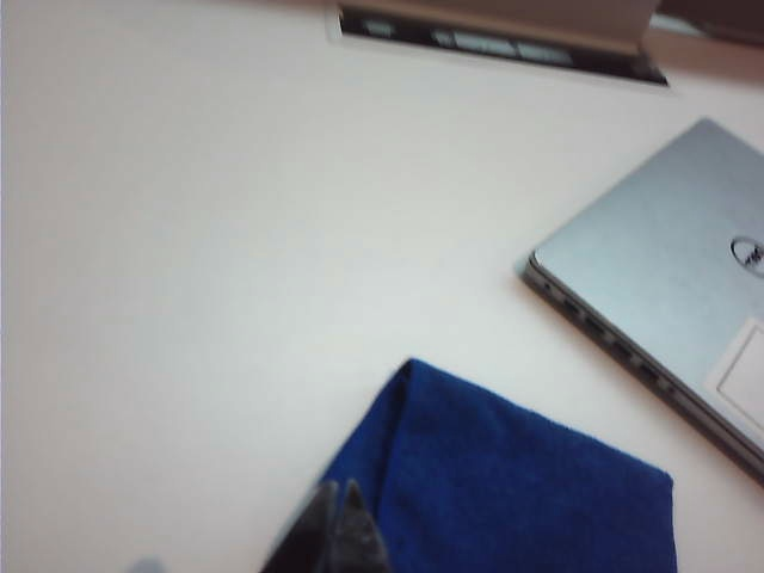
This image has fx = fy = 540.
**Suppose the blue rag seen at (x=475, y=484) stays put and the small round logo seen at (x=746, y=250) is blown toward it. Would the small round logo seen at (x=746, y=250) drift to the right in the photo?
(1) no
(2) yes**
(1) no

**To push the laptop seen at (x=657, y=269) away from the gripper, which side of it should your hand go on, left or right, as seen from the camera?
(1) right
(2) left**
(2) left

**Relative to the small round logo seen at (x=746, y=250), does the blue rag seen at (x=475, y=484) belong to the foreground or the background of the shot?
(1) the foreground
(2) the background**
(1) the foreground

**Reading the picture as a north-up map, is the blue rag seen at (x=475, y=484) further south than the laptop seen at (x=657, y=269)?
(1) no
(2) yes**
(2) yes

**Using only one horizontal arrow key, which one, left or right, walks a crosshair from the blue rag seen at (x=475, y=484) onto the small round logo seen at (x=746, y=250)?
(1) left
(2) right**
(2) right

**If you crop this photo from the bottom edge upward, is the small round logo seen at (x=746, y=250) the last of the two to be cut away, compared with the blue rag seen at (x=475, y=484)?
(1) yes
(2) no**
(1) yes

